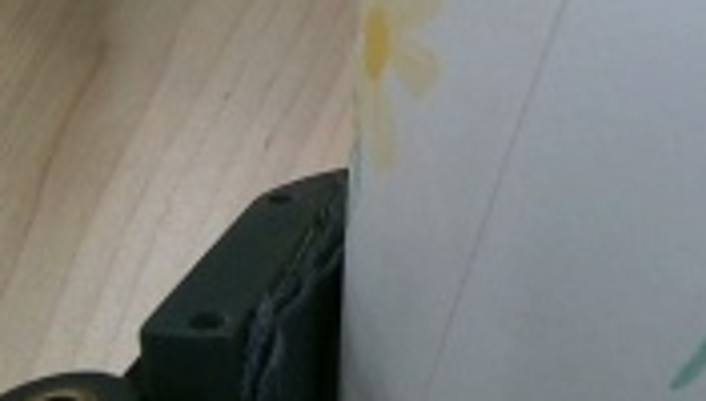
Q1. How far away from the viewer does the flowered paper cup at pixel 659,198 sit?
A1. The camera is 5.6 cm from the flowered paper cup at pixel 659,198.

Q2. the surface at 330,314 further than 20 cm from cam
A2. no

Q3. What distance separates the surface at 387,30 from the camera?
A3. It's roughly 6.9 cm from the lens.

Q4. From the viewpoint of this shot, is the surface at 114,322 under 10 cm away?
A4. no

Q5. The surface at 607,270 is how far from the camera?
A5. 5.9 cm or so.

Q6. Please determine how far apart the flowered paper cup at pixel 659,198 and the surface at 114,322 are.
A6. About 16.0 cm.

